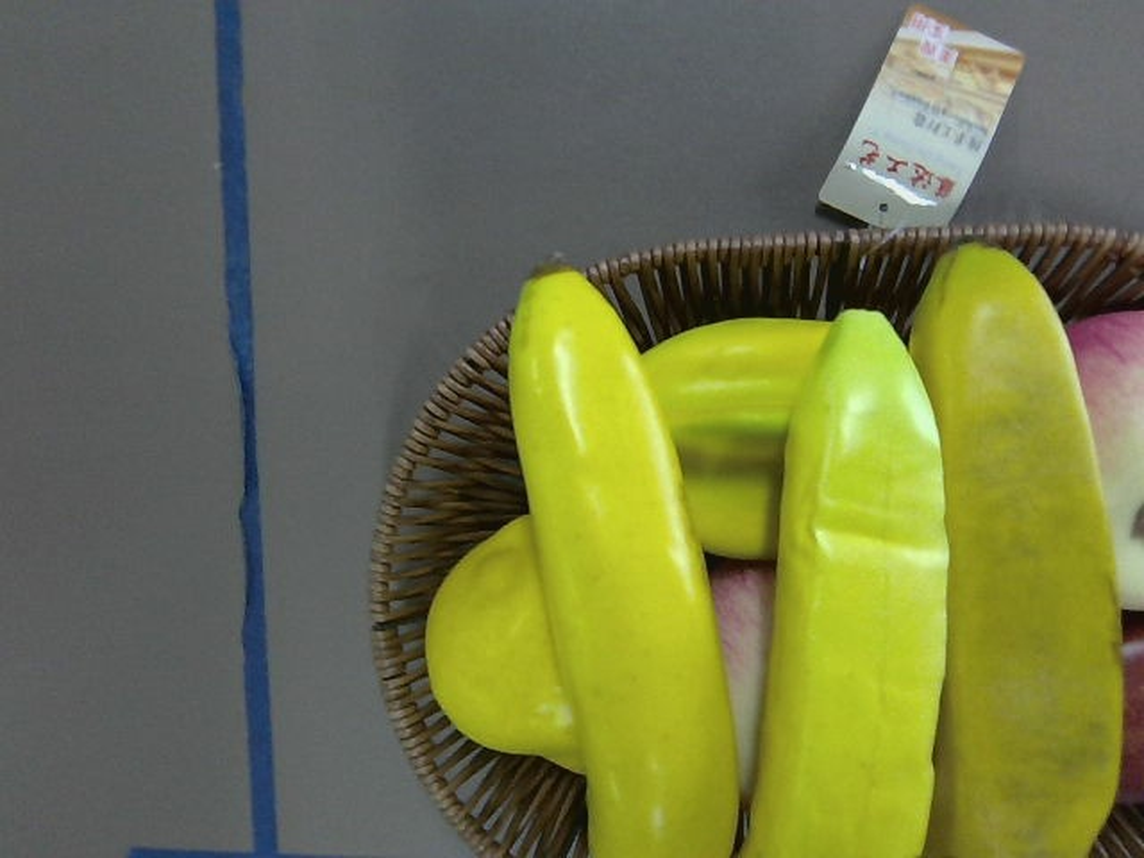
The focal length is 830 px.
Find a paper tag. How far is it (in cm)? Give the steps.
Location: (912, 156)
Edges: (867, 101), (983, 157)
Size in pixels = √((983 − 867)² + (157 − 101)²) = 129 px
True size ≈ 4.2 cm
Distance = focal length × true size ÷ size in pixels = 830 × 4.2 ÷ 129 = 27.0 cm
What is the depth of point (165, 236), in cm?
30.7
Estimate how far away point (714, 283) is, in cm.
25.2
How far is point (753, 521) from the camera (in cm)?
23.0
